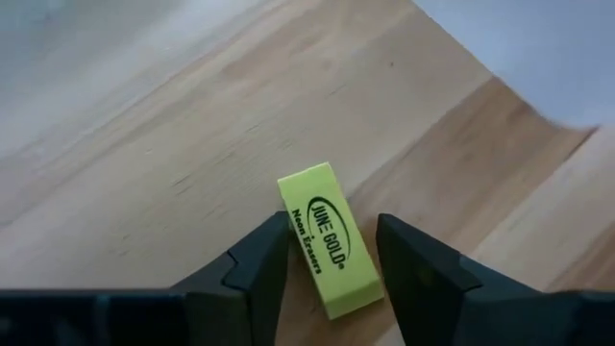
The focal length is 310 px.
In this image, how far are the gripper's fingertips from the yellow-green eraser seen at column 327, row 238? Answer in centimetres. ~1.0 centimetres
